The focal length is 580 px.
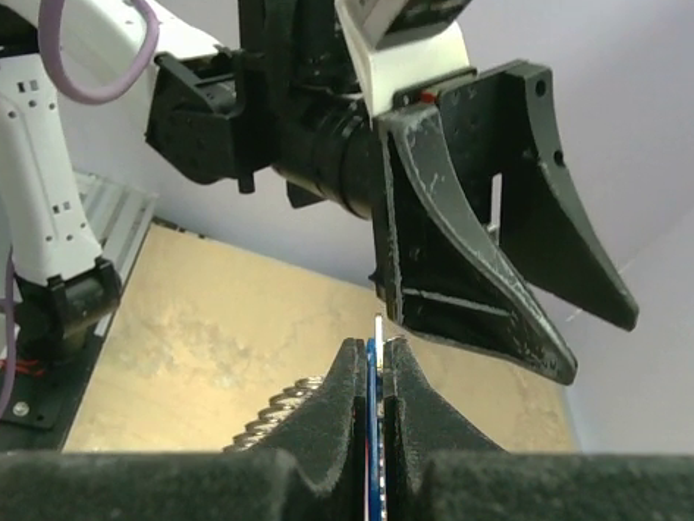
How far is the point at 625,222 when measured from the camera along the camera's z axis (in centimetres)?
88.5

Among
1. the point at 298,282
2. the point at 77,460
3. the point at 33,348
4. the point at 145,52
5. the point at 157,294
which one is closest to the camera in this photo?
the point at 77,460

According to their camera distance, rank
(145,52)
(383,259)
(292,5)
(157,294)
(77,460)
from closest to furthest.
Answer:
(77,460) → (383,259) → (292,5) → (145,52) → (157,294)

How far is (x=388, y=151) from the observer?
222 millimetres

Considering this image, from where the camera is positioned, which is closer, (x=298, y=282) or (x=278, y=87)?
(x=278, y=87)

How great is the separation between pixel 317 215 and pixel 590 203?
0.417m

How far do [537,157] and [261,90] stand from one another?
0.151 meters

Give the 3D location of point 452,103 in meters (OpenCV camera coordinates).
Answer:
(0.044, -0.065, 0.239)

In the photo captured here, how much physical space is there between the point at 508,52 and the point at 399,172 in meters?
0.567

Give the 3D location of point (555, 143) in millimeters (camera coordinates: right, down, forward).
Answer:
(94, -53, 256)

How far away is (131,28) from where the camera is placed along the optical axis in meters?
0.354

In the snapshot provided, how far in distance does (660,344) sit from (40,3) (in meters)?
0.853

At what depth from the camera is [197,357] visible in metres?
0.729

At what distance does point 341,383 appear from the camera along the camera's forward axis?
0.353ft

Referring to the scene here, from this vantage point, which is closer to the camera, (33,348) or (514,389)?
(33,348)

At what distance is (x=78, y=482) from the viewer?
0.034 meters

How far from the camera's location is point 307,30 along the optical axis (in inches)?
10.88

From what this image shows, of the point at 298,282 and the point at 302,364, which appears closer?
the point at 302,364

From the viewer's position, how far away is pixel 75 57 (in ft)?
1.283

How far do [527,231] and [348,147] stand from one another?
94 mm

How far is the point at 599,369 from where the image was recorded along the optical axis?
3.054 ft

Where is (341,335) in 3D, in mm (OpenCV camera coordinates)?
(-8, 111, 851)

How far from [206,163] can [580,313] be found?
0.860 metres
